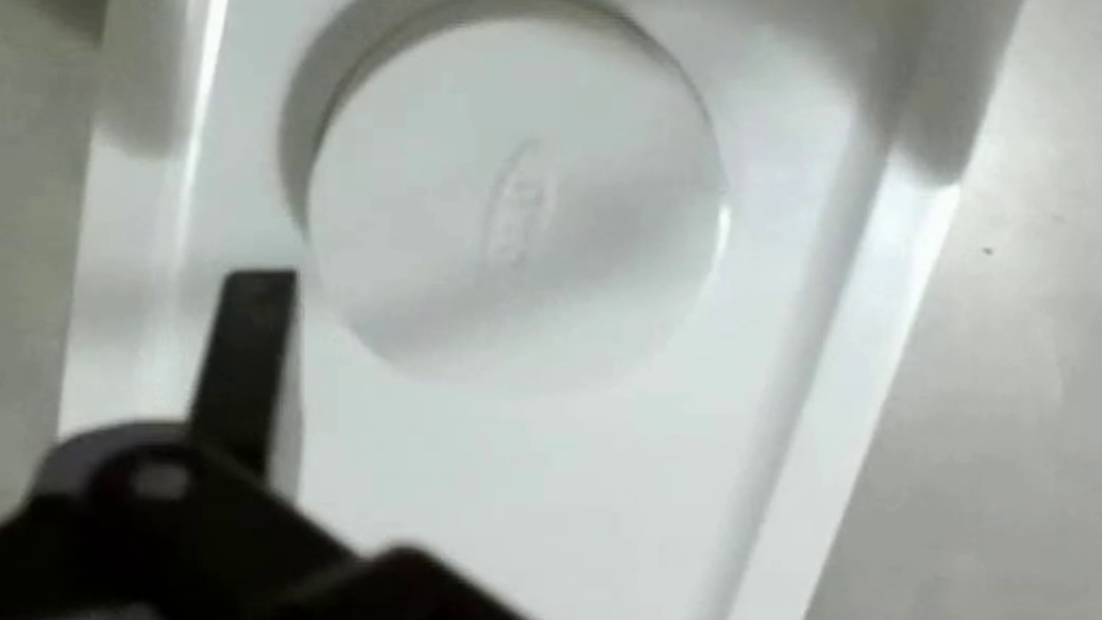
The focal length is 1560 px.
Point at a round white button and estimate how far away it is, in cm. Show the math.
Position in the image: (512, 180)
Opposite edges: (315, 159), (723, 227)
Size in pixels = sqrt((723 - 315)^2 + (227 - 159)^2) = 414 px
Real size ≈ 5.1 cm
Distance from the camera = focal length * real size / size in pixels = 1560 * 5.1 / 414 = 19.2 cm
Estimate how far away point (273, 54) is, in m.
0.191
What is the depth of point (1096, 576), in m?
0.407
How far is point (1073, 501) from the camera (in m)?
0.399
